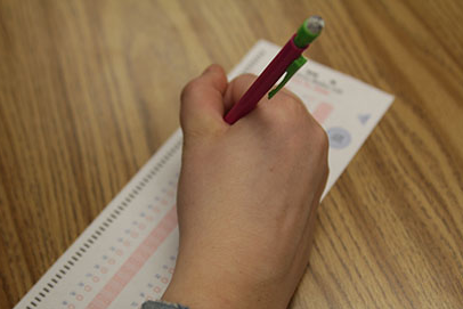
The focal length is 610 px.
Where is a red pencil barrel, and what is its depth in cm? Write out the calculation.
Position in the image: (265, 81)
Endpoints: (228, 123), (295, 34)
Span in pixels = sqrt((295 - 228)**2 + (123 - 34)**2) = 111 px
Physical span ~ 5.5 cm
Distance from the camera = focal length * physical span / span in pixels = 610 * 5.5 / 111 = 30.2 cm
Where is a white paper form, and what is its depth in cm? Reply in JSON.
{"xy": [145, 243], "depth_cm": 35.1}
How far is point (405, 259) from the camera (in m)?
0.336
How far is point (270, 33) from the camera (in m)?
0.431
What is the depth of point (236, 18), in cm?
43.9
